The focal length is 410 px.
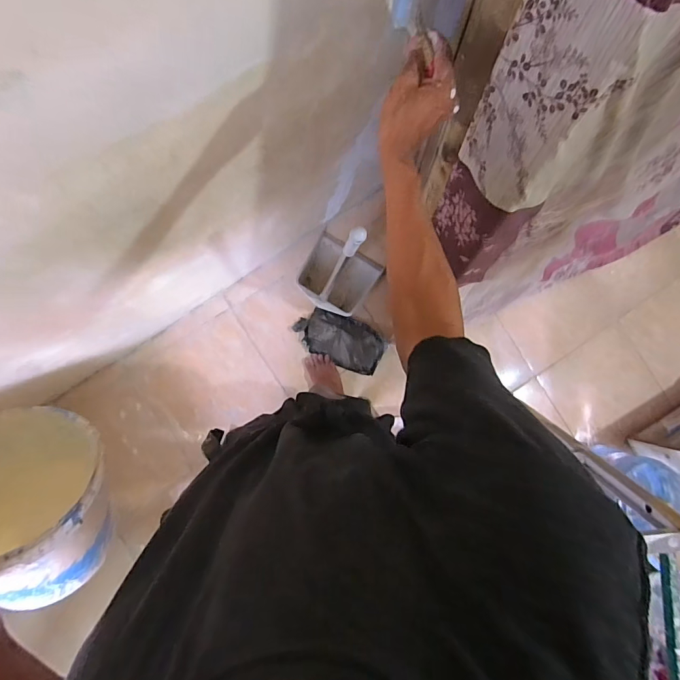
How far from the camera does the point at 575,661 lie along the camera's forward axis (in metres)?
0.16

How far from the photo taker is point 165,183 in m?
0.67

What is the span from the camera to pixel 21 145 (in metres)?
0.44

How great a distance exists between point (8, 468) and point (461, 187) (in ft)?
2.68

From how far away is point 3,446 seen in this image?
55.4 cm

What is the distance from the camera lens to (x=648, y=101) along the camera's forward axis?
1.632ft

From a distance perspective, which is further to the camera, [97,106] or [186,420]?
[186,420]

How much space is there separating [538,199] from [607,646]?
61.8cm

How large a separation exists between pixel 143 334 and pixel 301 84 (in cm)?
89.8

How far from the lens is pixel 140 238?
2.501 feet

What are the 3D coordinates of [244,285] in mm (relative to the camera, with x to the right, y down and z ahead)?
(-323, -185, 1385)

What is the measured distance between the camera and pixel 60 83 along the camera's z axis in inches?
15.89

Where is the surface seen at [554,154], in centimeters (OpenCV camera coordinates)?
(27.0, -23.3, 51.4)

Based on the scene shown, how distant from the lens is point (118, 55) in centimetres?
41.9

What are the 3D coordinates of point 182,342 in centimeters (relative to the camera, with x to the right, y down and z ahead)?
(-52.7, 0.8, 136.8)

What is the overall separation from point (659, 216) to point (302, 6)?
4.146ft

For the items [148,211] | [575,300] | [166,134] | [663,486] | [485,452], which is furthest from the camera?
[575,300]

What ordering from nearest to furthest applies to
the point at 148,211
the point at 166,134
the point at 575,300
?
the point at 166,134 < the point at 148,211 < the point at 575,300

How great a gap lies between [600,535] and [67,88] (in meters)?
0.57

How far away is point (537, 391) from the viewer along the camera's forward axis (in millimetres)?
1430

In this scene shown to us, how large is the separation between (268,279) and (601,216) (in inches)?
37.78

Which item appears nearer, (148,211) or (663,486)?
(148,211)
